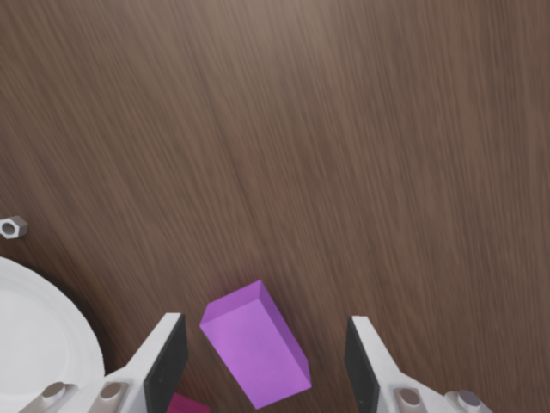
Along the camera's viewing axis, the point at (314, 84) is 0.161 m out.
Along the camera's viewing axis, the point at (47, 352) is 0.204 m out.
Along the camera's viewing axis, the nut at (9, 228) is 0.180 m out.
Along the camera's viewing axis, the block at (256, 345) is 0.179 m out.
